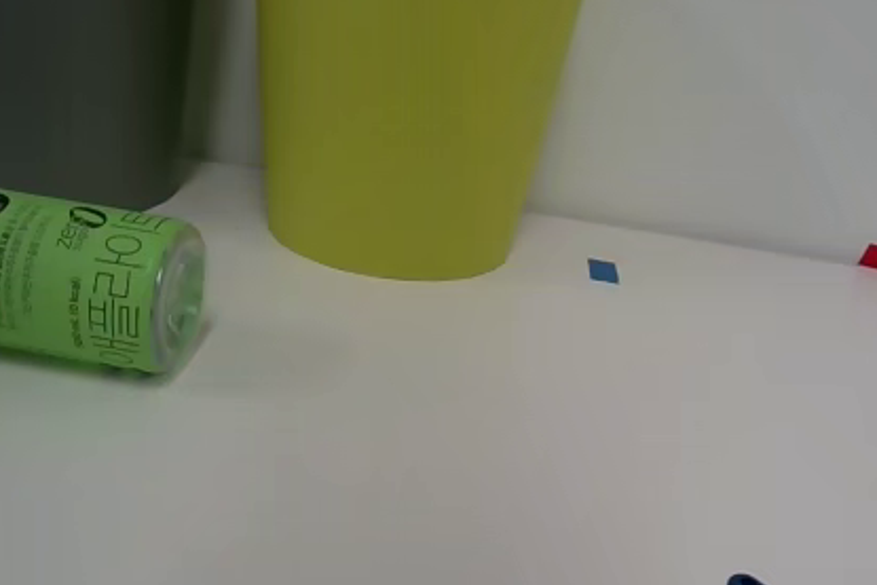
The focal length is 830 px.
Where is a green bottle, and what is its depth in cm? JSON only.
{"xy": [22, 273], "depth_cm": 30.7}
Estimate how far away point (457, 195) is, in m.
0.458
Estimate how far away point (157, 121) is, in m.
0.494
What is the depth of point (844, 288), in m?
0.595
